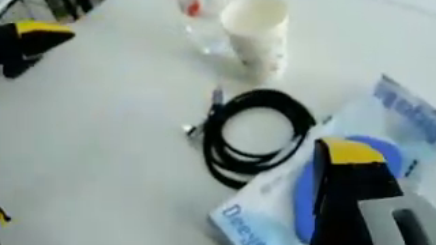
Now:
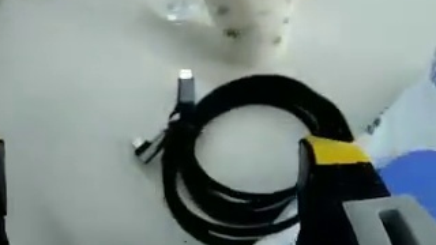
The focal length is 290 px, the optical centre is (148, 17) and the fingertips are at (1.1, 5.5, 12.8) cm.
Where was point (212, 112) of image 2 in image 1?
[232, 111]
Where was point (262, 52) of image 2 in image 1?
[263, 75]
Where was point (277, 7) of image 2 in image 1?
[274, 47]
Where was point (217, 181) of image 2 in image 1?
[235, 149]
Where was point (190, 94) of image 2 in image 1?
[219, 100]
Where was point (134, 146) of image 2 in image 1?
[185, 130]
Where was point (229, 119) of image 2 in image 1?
[243, 114]
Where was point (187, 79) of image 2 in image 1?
[218, 91]
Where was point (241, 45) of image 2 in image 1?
[251, 70]
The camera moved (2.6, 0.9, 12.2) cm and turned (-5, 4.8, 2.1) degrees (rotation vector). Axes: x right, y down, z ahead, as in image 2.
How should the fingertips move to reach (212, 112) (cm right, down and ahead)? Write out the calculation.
Same point in image 1: (232, 111)
Lens distortion: too large to triangulate
Depth by eye ≈ 16.8 cm
Right of the camera ≈ 3.9 cm
Down from the camera ≈ 5.8 cm
Offset = (right, down, depth) - fingertips = (3.9, 5.8, 16.8) - (1.1, 5.5, 12.8) = (2.8, 0.3, 4.0) cm
Between the fingers? no
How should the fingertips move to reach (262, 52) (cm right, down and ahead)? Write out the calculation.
Same point in image 1: (263, 75)
Lens distortion: too large to triangulate
Depth by eye ≈ 18.2 cm
Right of the camera ≈ 7.6 cm
Down from the camera ≈ 2.3 cm
Offset = (right, down, depth) - fingertips = (7.6, 2.3, 18.2) - (1.1, 5.5, 12.8) = (6.5, -3.2, 5.4) cm
Between the fingers? no
